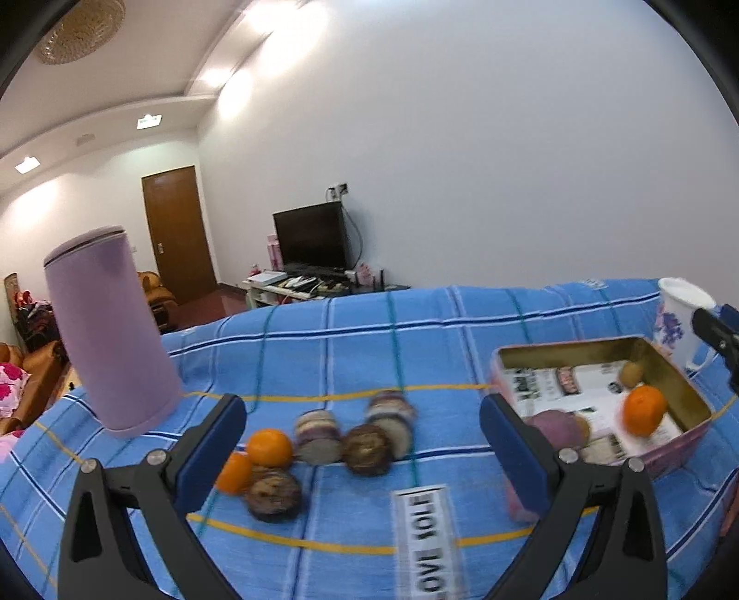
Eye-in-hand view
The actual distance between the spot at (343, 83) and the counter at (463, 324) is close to 1849 mm.
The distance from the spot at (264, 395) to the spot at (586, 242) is 1280 mm.
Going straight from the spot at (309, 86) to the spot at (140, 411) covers 2218 mm.
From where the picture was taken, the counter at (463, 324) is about 309 mm away.
